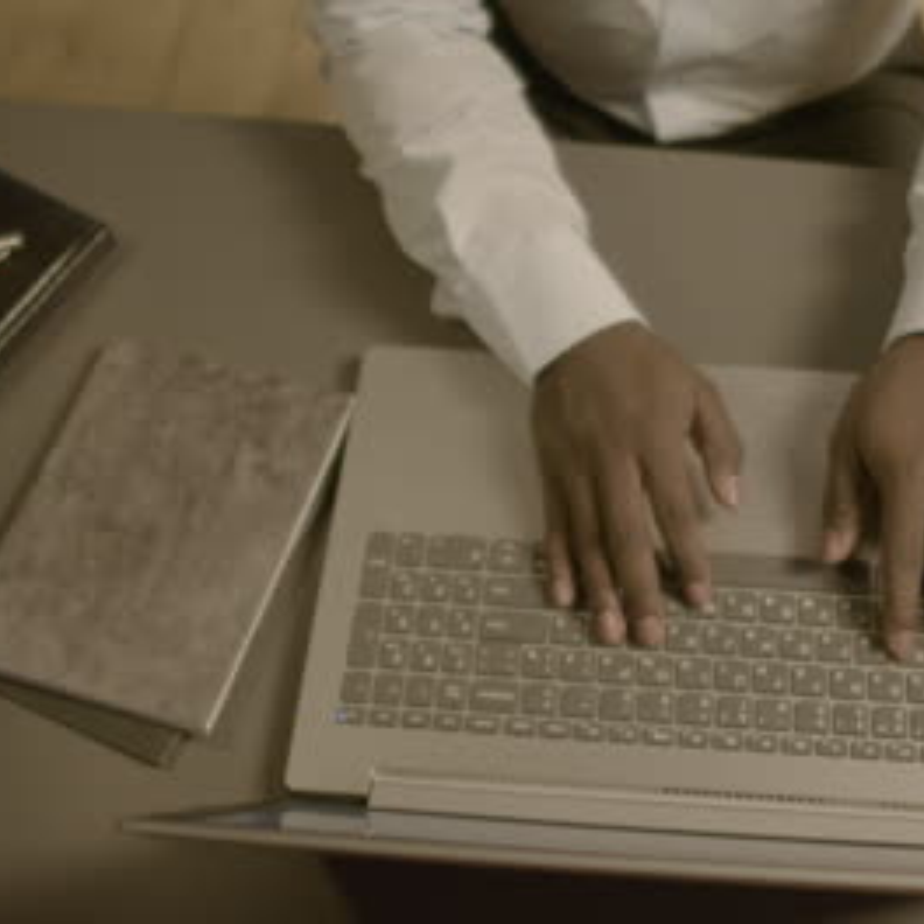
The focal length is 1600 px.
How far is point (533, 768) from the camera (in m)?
0.711
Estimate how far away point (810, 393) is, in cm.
80.2
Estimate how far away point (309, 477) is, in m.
0.775
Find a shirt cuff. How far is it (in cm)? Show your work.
Location: (537, 299)
Edge pixels: (435, 313), (621, 288)
Apparent size = sqrt((621 - 435)**2 + (313 - 288)**2) = 188 px
Real size ~ 9.5 cm
Distance = focal length * real size / apparent size = 1600 * 9.5 / 188 = 80.9 cm
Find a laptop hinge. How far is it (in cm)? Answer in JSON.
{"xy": [677, 810], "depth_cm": 69.1}
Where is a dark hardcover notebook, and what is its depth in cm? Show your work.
Location: (152, 544)
Edge pixels: (40, 708), (260, 376)
Apparent size = sqrt((260 - 40)**2 + (708 - 376)**2) = 398 px
Real size ~ 18.9 cm
Distance = focal length * real size / apparent size = 1600 * 18.9 / 398 = 76.0 cm
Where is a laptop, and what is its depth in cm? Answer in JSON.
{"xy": [677, 715], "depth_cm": 72.1}
